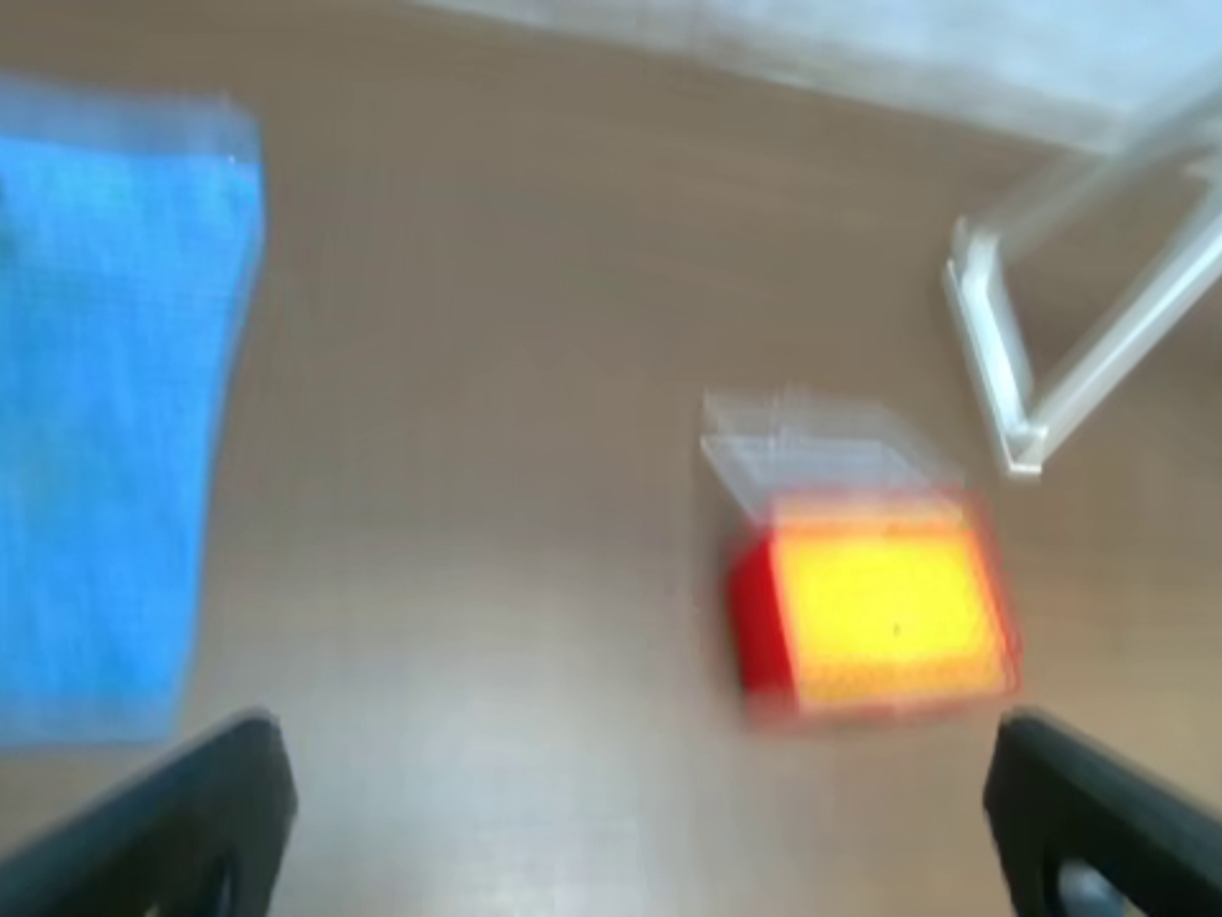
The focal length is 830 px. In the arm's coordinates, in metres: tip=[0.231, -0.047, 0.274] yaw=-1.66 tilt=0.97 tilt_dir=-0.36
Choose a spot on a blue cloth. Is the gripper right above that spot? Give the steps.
Blue cloth: at (11, 533)
Where the gripper would land: (405, 828)
Offset right in the image ≈ -0.179 m
Offset up in the image ≈ 0.103 m
Image right, in the arm's axes = (cos(yaw), sin(yaw)) = (cos(-1.66), sin(-1.66)) = (-0.089, -0.996)
Image up, in the arm's axes = (-sin(yaw), cos(yaw)) = (0.996, -0.089)
Move = offset right × image right + offset up × image up = -0.179 × (-0.089, -0.996) + 0.103 × (0.996, -0.089) = (0.119, 0.169) m
Target = tip + move = (0.231, -0.047) + (0.119, 0.169) = (0.350, 0.122) m
Length of the move = √(0.119² + 0.169²) = 0.207 m
Lined up (within 0.02 m)? 0.207 ≥ 0.02, so no
